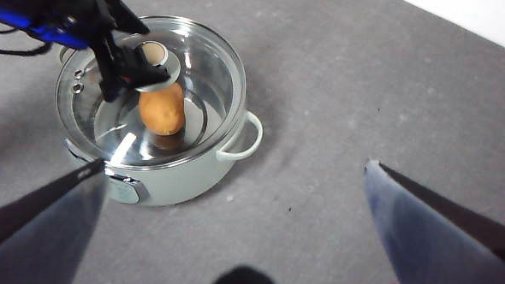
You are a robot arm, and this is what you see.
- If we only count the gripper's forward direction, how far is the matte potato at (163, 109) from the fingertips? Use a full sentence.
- Along the gripper's pointing direction, the matte potato at (163, 109) lies ahead of the fingertips by 14.1 in.
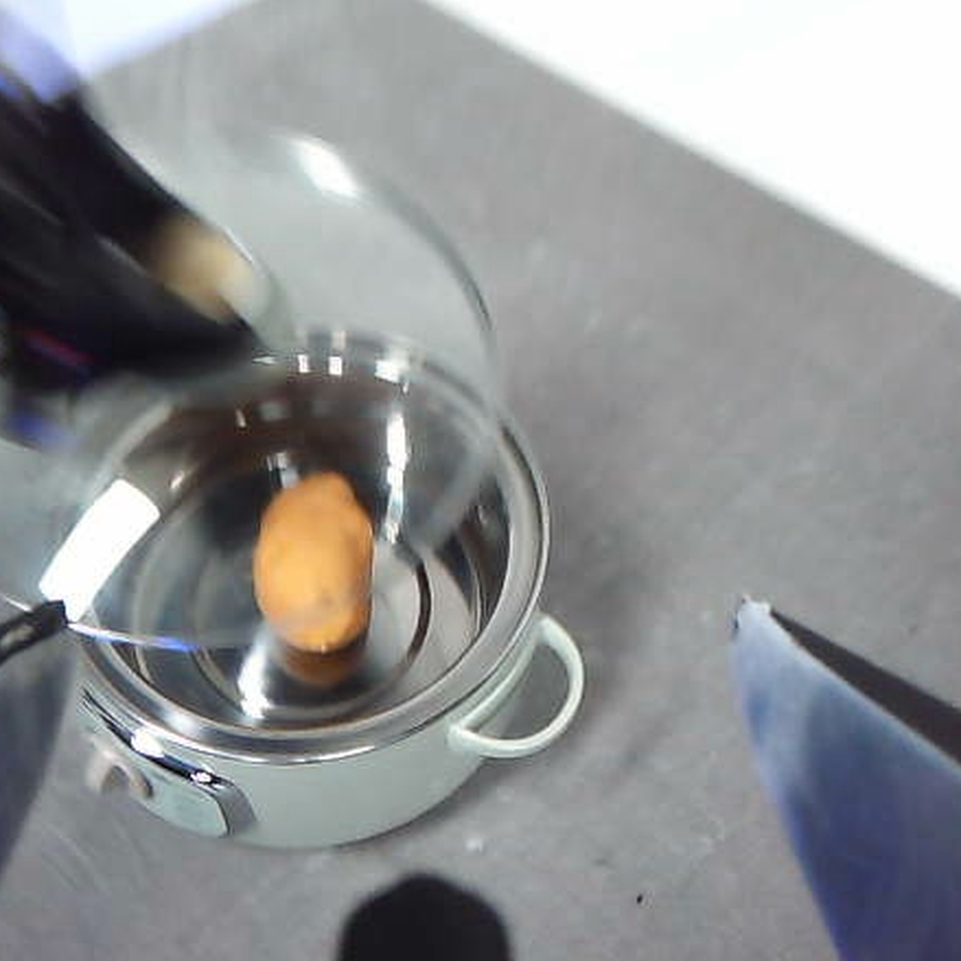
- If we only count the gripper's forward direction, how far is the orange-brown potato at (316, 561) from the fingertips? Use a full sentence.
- Along the gripper's pointing direction, the orange-brown potato at (316, 561) lies ahead of the fingertips by 12.6 in.
